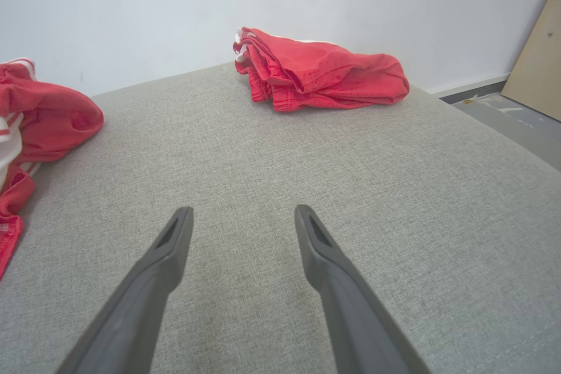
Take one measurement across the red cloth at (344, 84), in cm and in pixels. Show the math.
True size ≈ 19.6 cm
Endpoints: (235, 64), (404, 96)
Size in the image = √((404 − 235)² + (96 − 64)²) = 172 px
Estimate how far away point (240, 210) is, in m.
0.184
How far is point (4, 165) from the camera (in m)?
0.182
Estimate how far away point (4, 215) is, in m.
0.176
